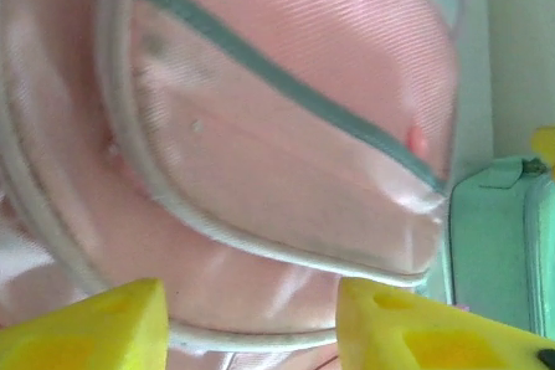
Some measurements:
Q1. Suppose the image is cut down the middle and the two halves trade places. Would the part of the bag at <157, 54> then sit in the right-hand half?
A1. yes

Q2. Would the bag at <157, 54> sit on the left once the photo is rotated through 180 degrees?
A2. no

